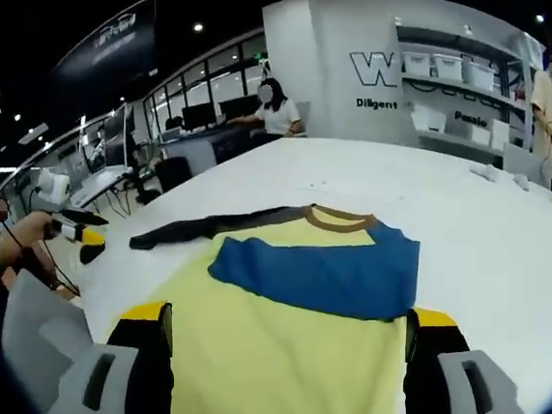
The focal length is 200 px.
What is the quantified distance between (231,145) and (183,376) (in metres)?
2.366

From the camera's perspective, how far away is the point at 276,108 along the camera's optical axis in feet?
6.550

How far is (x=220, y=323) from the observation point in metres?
0.214

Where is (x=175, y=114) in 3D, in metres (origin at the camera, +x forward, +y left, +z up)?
(4.598, 2.708, 2.485)

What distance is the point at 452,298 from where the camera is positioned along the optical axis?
0.173m

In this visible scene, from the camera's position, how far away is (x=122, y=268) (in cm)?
32.5

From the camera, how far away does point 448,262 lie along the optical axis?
0.741 ft

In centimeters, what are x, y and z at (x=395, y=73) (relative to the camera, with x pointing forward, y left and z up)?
(173.3, -139.4, 162.6)

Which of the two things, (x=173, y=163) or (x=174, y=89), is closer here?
(x=173, y=163)

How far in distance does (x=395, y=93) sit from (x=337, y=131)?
951 millimetres

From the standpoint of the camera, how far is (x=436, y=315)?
0.226ft

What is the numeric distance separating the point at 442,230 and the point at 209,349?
0.423m

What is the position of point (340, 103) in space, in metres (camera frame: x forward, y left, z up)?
(2.310, -0.819, 1.343)

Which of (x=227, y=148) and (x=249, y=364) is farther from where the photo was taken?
(x=227, y=148)

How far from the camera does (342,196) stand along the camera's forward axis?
45.1 centimetres

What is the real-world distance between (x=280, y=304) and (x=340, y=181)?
39.2 centimetres

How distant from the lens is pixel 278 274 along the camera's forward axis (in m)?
0.271

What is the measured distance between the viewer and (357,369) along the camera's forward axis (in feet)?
0.460

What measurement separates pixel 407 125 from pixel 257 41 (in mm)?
2902

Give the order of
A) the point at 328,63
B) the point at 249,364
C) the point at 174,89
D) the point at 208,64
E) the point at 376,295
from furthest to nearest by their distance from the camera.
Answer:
the point at 174,89, the point at 208,64, the point at 328,63, the point at 376,295, the point at 249,364

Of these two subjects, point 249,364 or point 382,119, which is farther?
point 382,119

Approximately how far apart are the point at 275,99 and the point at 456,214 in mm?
2062

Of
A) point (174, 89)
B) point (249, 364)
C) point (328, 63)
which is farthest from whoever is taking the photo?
point (174, 89)
